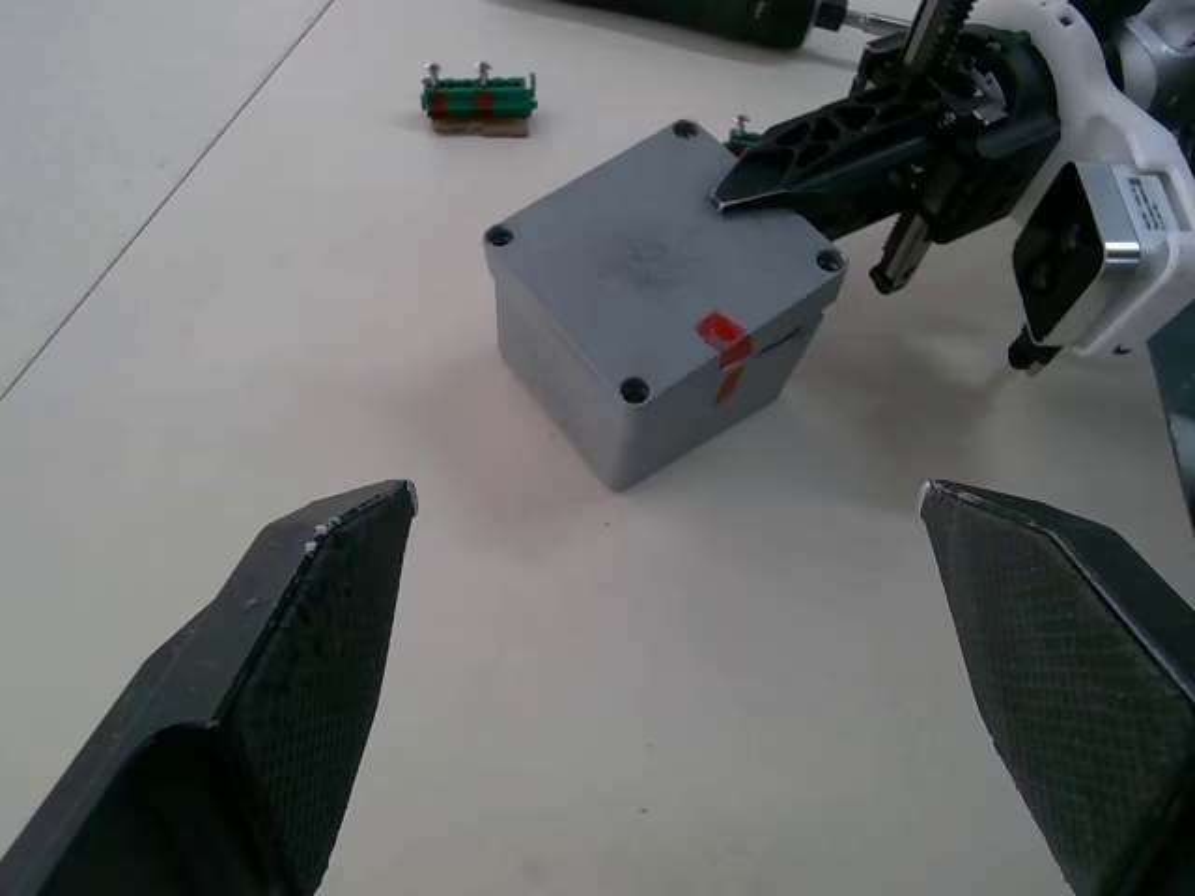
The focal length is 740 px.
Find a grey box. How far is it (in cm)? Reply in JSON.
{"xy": [658, 316], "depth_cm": 19.5}
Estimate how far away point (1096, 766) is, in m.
0.065
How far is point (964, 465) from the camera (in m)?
0.253
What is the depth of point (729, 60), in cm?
35.2
